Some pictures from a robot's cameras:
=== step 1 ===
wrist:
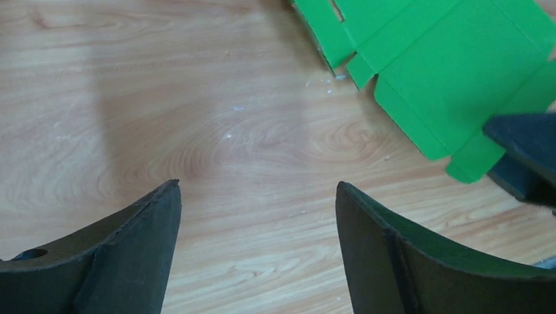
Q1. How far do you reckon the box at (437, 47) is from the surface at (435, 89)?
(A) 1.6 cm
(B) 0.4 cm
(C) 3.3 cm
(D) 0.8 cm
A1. (C) 3.3 cm

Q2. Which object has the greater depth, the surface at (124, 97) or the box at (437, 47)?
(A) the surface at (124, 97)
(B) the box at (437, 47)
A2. (B) the box at (437, 47)

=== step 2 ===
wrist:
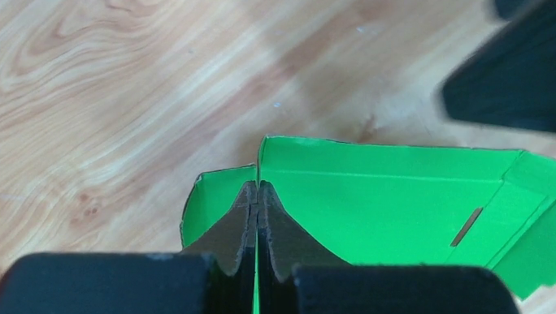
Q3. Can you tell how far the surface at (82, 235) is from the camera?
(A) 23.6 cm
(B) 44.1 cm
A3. (A) 23.6 cm

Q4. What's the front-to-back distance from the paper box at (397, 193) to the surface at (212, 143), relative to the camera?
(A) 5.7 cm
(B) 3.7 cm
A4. (B) 3.7 cm

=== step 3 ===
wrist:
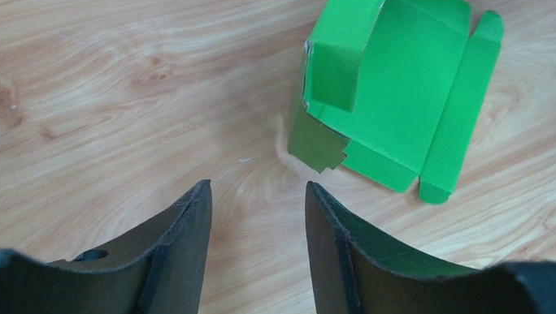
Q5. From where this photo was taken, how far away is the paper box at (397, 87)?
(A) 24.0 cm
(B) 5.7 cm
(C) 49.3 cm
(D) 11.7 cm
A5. (A) 24.0 cm

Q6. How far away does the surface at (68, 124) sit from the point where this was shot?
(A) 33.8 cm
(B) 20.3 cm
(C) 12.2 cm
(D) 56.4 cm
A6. (B) 20.3 cm

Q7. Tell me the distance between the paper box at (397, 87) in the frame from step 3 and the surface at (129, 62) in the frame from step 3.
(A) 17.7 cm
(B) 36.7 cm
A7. (A) 17.7 cm

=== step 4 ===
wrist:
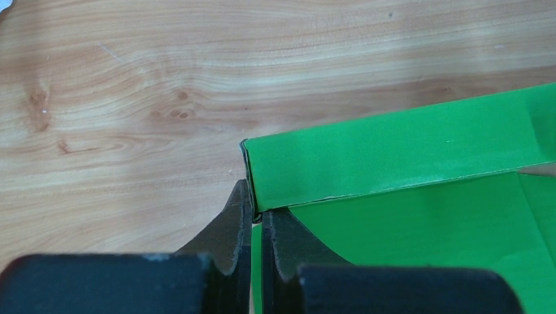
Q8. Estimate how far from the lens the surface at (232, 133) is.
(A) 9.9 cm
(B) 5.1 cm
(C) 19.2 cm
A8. (C) 19.2 cm

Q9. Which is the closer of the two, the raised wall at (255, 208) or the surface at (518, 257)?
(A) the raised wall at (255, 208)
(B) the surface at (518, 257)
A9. (A) the raised wall at (255, 208)

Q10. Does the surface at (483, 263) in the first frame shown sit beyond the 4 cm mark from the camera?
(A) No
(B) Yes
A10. (B) Yes

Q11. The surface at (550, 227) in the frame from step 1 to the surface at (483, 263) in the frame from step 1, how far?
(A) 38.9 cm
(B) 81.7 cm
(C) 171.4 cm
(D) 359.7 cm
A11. (A) 38.9 cm

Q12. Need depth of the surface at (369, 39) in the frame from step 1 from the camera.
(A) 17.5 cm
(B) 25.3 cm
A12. (B) 25.3 cm

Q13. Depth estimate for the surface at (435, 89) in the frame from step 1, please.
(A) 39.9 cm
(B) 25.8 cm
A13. (B) 25.8 cm

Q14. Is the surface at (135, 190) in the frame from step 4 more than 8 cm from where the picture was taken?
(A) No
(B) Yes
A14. (B) Yes

